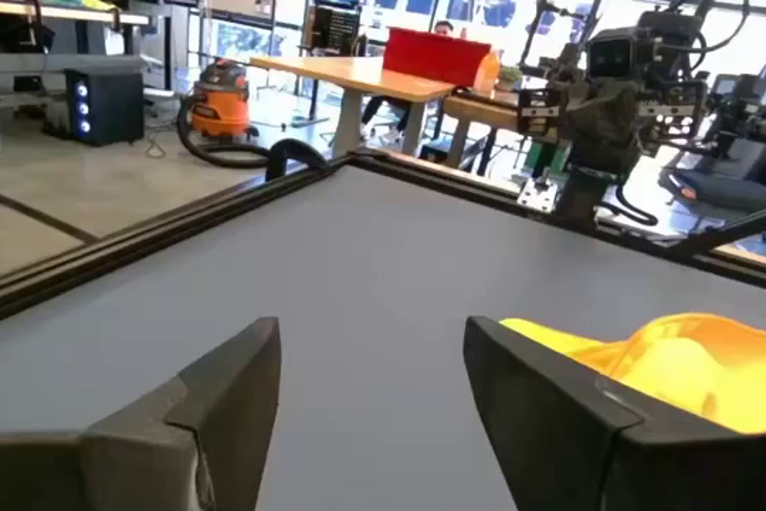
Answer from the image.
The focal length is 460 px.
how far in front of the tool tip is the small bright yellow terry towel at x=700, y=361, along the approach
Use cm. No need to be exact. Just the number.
21
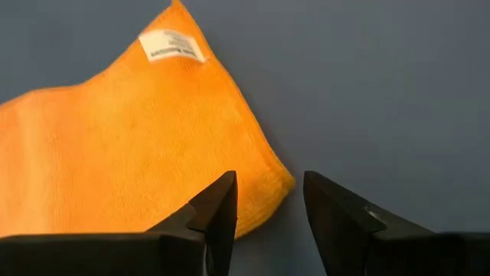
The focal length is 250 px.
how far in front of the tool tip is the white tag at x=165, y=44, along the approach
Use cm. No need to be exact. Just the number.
7
